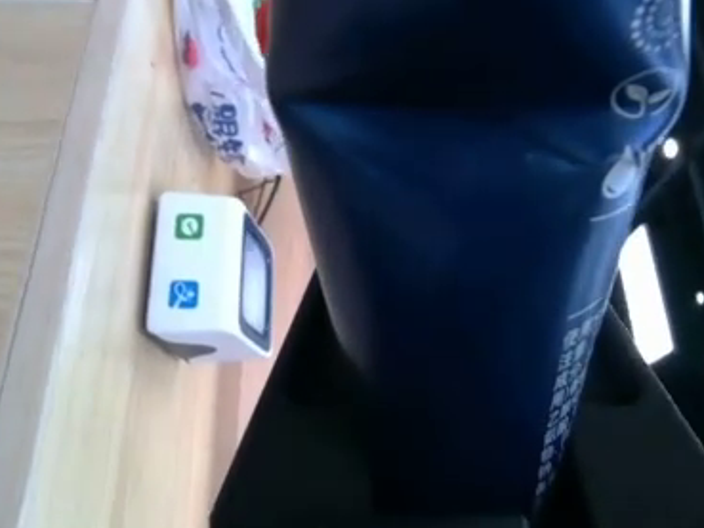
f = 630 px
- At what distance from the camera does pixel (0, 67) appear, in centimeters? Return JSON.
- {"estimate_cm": 33.5}
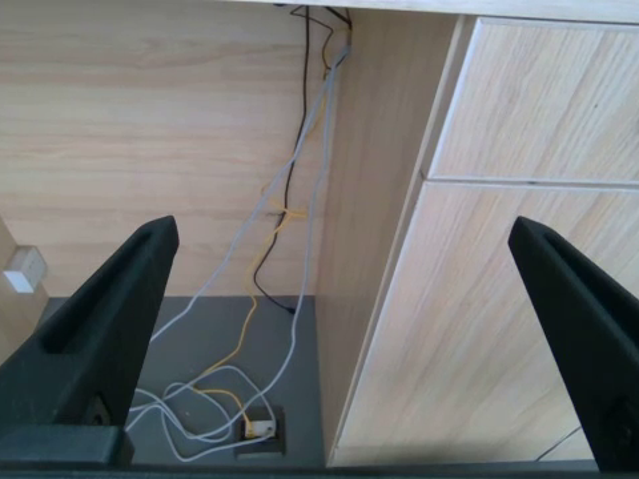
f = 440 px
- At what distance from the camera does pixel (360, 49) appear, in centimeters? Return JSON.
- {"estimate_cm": 63.5}
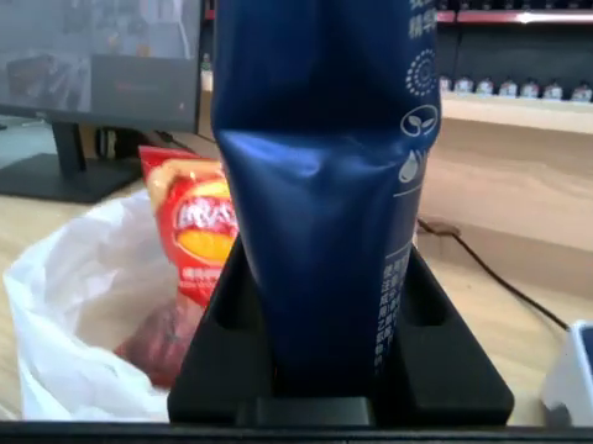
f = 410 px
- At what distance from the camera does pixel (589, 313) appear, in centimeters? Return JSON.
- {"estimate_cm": 40.7}
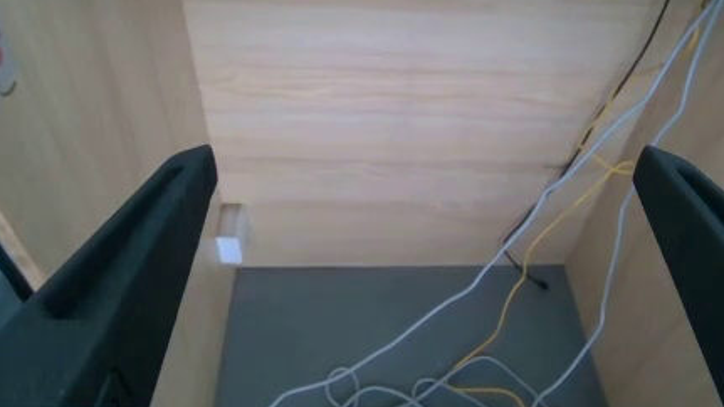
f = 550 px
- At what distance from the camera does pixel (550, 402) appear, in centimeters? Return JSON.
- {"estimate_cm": 107.6}
